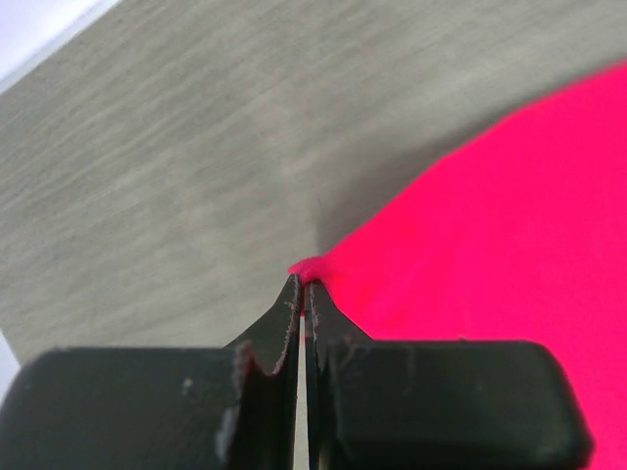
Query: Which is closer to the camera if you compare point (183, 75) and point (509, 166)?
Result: point (509, 166)
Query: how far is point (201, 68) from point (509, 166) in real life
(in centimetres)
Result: 15.3
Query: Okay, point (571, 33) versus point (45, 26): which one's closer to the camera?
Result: point (571, 33)
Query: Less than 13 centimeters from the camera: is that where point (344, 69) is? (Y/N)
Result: N
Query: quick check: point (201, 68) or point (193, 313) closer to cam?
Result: point (201, 68)
